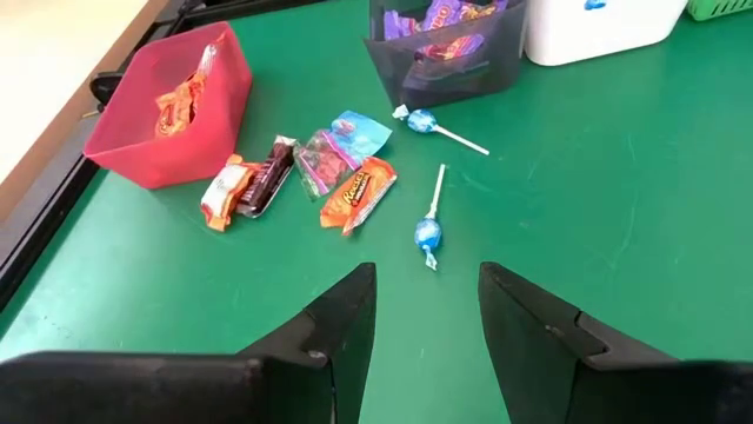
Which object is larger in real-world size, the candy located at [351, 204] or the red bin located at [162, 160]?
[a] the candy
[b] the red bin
[b] the red bin
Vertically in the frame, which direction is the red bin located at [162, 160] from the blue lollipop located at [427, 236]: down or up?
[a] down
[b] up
[b] up
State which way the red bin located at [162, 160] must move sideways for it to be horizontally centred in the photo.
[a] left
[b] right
[b] right
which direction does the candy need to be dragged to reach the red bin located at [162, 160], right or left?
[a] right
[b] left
[b] left
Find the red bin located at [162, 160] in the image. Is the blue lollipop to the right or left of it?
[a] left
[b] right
[b] right
